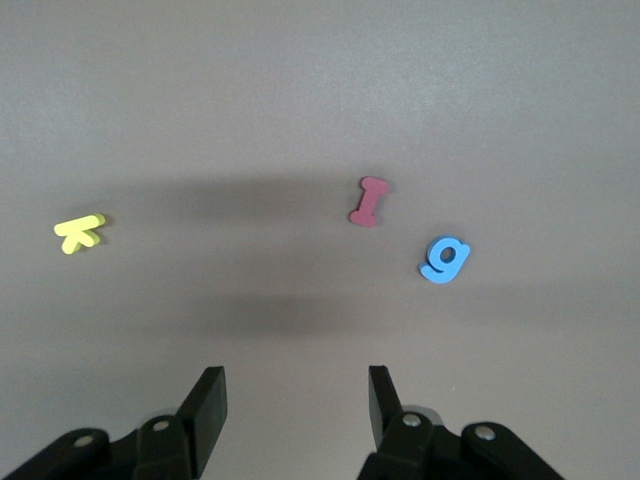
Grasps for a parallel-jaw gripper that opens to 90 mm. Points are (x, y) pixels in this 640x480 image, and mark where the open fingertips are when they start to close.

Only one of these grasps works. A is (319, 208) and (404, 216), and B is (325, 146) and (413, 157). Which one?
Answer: A

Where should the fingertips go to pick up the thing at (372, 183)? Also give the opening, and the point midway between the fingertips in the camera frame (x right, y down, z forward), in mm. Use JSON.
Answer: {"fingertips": [[347, 246], [389, 151]], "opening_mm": 68, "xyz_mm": [30, -27, 255]}

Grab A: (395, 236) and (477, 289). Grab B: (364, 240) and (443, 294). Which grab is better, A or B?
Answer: A

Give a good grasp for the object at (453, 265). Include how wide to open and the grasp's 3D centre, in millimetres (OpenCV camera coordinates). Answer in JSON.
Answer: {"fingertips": [[411, 243], [471, 271]], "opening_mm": 46, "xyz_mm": [81, 11, 262]}

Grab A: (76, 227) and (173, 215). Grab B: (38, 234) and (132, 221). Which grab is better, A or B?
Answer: B

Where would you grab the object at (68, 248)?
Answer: [[74, 203], [97, 259]]

